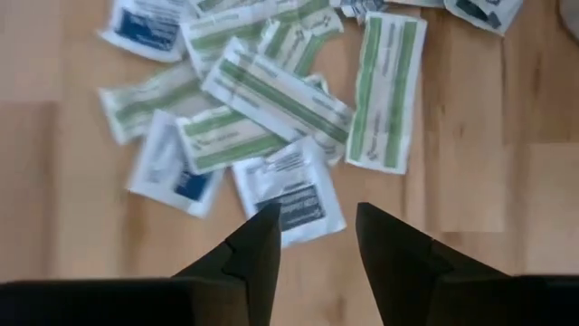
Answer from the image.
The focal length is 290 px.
Prompt: Ranked by vertical place in the image, with rank 1 nearest the top edge, which of the squarish white packet at <289, 189> or the green-striped strip has the higher-numbered rank?
[A] the squarish white packet [B] the green-striped strip
Response: A

Prompt: If a level laser beam moves downward across the image from its top, which of the green-striped strip or the squarish white packet at <289, 189> does it cross first?
[A] the green-striped strip [B] the squarish white packet
Response: A

